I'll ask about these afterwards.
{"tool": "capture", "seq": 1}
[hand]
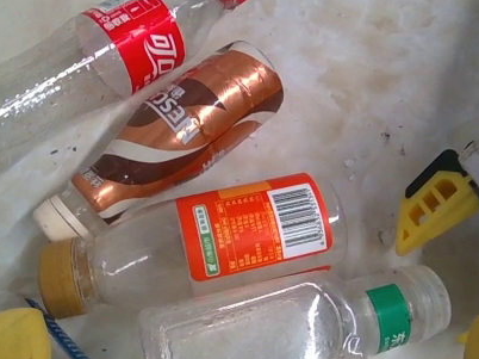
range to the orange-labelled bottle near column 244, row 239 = 237 mm
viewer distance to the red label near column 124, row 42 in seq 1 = 290 mm
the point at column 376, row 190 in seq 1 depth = 324 mm
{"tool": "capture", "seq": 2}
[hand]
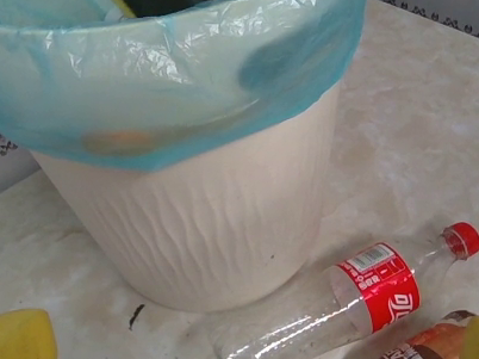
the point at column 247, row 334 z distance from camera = 401 mm
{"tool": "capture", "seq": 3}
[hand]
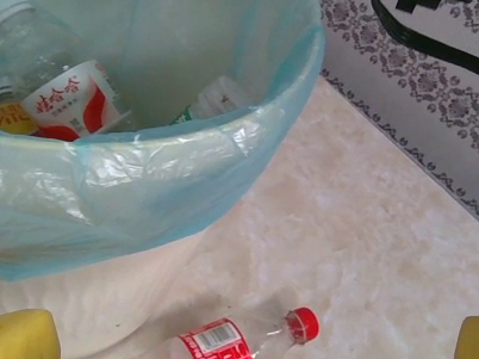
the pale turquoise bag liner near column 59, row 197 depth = 160 mm
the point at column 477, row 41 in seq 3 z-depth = 616 mm
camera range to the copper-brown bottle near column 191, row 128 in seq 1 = 269 mm
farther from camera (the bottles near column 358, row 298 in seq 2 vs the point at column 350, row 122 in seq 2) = the point at column 350, row 122 in seq 2
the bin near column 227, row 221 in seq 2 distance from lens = 311 mm
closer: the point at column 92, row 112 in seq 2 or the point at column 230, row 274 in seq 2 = the point at column 92, row 112 in seq 2
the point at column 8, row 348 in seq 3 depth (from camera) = 79 mm
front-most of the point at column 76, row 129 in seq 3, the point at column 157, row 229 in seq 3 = the point at column 157, row 229 in seq 3
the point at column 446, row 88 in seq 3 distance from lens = 673 mm
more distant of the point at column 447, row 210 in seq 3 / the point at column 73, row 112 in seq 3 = the point at column 447, row 210 in seq 3
